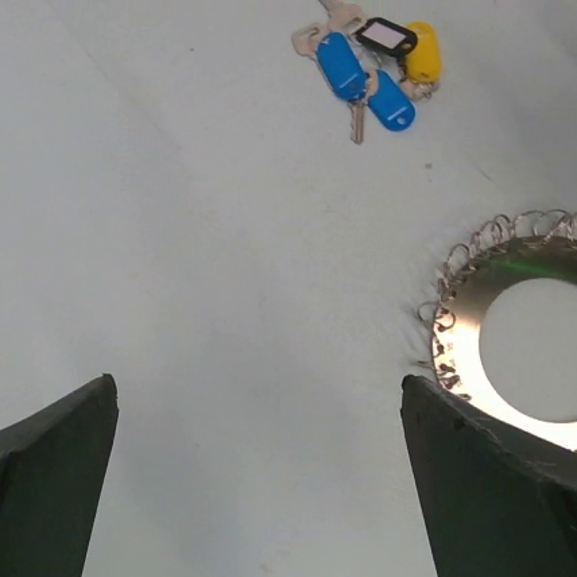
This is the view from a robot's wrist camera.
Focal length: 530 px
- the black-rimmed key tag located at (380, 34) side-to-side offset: right 81 mm
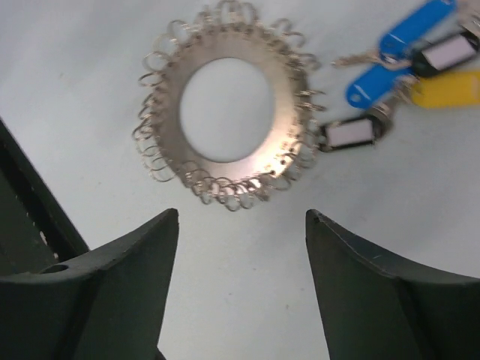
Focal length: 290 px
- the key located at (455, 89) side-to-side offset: right 139 mm
